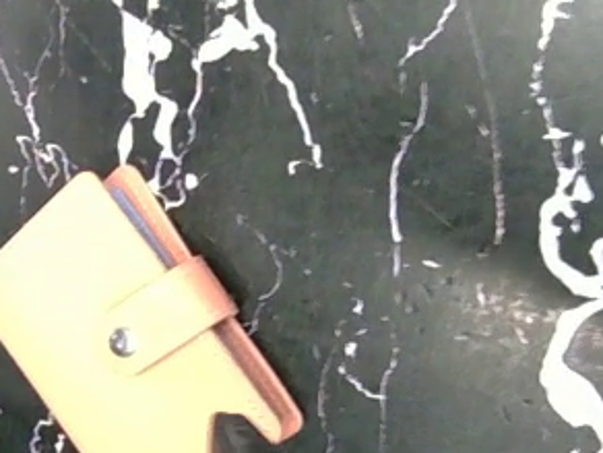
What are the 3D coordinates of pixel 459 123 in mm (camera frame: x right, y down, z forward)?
(41, -27, 259)

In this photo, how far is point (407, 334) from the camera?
0.27 metres

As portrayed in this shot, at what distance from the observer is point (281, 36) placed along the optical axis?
0.894ft

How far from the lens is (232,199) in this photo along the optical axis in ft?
0.94

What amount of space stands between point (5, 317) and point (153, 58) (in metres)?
0.10

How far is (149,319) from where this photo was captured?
0.28 meters

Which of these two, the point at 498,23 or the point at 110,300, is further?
the point at 110,300

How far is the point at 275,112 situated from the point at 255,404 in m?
0.09

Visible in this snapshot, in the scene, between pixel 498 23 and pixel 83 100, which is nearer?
pixel 498 23

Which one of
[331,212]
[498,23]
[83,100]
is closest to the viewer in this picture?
[498,23]

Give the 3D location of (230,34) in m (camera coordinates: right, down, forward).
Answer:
(-0.023, -0.057, 0.278)

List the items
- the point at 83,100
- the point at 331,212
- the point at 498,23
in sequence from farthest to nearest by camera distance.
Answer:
the point at 83,100 → the point at 331,212 → the point at 498,23

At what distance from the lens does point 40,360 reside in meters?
0.30

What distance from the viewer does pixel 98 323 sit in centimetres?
28.5

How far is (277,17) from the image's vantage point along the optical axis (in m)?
0.27

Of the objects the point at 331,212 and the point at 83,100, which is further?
the point at 83,100

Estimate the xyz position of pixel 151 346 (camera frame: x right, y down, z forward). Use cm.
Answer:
(-4.7, 3.7, 27.6)

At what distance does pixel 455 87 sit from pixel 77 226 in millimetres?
121

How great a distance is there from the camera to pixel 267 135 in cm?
27.9

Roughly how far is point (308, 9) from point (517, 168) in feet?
0.24

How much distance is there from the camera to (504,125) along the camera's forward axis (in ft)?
0.84

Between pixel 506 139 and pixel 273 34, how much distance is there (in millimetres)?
73
